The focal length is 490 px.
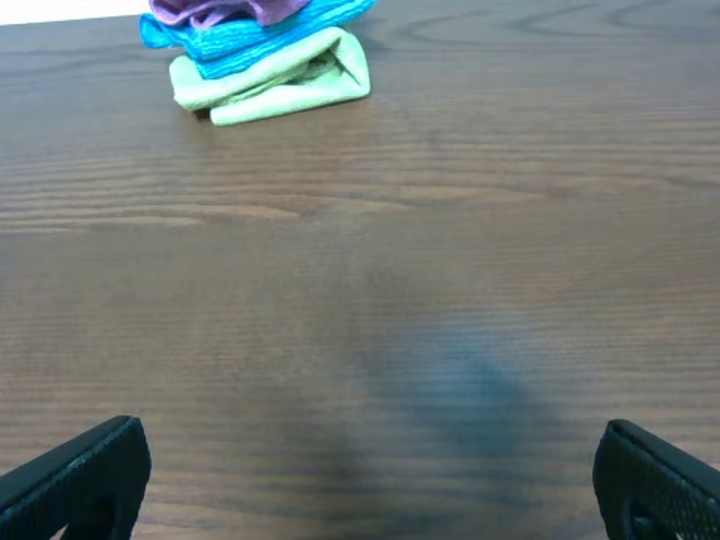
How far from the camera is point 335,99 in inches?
15.40

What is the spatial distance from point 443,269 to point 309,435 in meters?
0.118

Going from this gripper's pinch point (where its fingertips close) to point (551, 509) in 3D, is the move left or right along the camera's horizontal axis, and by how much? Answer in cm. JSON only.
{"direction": "right", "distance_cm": 7.7}

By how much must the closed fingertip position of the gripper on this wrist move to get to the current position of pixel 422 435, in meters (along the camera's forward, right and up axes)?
(0.123, 0.028, -0.040)

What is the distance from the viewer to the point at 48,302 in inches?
11.08

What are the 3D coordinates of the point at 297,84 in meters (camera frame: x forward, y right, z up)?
(0.387, -0.049, 0.147)

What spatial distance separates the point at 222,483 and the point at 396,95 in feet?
1.041

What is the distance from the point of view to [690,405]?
0.713 feet

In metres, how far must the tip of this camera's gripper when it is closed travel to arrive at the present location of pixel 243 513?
0.135

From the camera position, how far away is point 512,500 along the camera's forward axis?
0.198 meters

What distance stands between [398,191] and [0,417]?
0.251 m

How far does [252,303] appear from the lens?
272 mm

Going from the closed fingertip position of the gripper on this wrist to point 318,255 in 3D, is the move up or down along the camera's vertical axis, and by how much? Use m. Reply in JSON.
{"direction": "up", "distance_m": 0.042}

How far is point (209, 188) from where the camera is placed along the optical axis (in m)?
0.339

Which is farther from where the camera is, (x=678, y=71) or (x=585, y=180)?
(x=678, y=71)

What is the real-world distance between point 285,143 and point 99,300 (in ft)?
0.560

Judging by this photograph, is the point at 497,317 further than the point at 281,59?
No

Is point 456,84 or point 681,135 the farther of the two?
point 456,84

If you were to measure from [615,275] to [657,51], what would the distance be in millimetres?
277

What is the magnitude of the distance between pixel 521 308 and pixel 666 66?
0.298 m

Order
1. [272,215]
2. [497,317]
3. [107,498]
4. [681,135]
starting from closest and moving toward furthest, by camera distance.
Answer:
[107,498], [497,317], [272,215], [681,135]

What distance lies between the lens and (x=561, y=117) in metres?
0.367

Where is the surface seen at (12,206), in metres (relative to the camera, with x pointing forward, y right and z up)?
(0.341, -0.243, 0.045)

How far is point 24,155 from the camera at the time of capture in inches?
14.98

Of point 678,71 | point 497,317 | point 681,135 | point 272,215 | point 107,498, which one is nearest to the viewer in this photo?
point 107,498

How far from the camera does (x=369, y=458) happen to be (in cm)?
21.3

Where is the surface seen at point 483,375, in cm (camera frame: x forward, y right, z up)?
(23.4, 6.0, -5.1)
